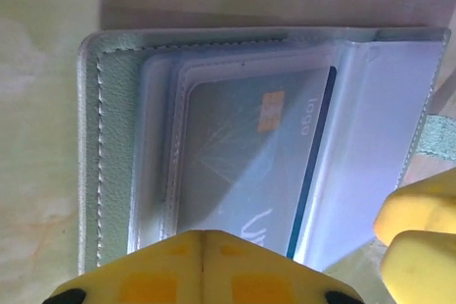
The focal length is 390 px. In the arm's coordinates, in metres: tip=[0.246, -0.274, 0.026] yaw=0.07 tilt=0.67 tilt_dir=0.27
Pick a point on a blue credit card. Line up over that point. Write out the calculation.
Blue credit card: pixel (250, 154)
Spot straight below the gripper: (192, 217)
Error right in the image ≈ 0.019 m
Error up in the image ≈ 0.013 m
Image right, in the arm's axes = (cos(yaw), sin(yaw)) = (cos(0.07), sin(0.07)) = (0.998, 0.070)
Image up, in the arm's axes = (-sin(yaw), cos(yaw)) = (-0.070, 0.998)
Move = error right × image right + error up × image up = 0.019 × (0.998, 0.070) + 0.013 × (-0.070, 0.998) = (0.018, 0.014) m
New position = tip + move = (0.246, -0.274) + (0.018, 0.014) = (0.264, -0.260) m
Length of the move = √(0.018² + 0.014²) = 0.023 m
Lined up before moving (within 0.02 m)? 0.023 ≥ 0.02, so no
